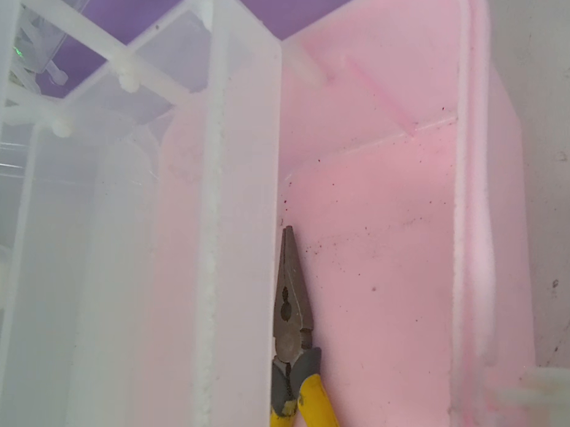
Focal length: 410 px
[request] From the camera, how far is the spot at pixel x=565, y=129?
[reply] 6.0 in.
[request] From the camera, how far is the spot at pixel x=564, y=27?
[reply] 6.4 in.
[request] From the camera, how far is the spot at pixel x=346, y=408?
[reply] 7.2 in.
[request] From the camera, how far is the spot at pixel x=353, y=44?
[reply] 6.0 in.
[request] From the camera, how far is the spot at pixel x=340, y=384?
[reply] 7.4 in.
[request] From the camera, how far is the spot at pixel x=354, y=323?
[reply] 7.6 in.
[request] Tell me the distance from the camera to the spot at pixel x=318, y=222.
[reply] 8.7 in.
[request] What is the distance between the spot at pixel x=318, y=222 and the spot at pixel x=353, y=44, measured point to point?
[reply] 3.6 in.
